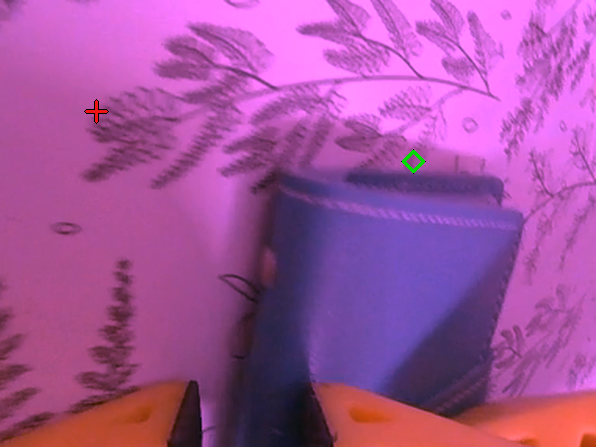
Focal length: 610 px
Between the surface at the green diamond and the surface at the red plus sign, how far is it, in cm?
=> They're about 7.7 cm apart.
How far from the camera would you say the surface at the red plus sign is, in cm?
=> 7.1 cm or so.
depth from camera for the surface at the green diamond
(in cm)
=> The depth is 13.0 cm.
